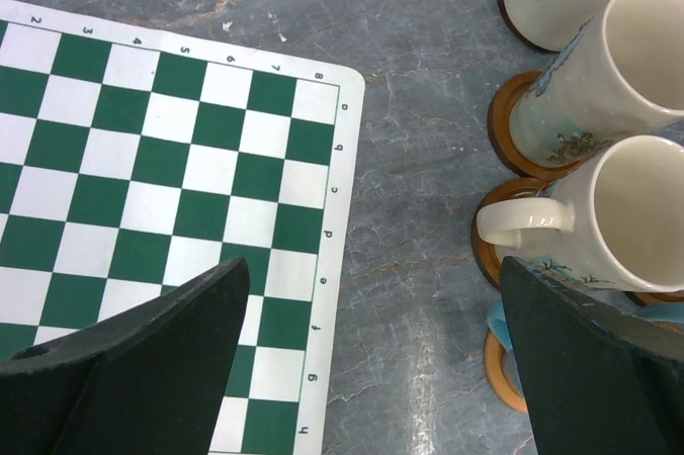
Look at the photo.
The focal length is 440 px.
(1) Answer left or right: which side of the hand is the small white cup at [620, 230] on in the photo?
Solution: right
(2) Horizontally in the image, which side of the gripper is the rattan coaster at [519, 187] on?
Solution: right
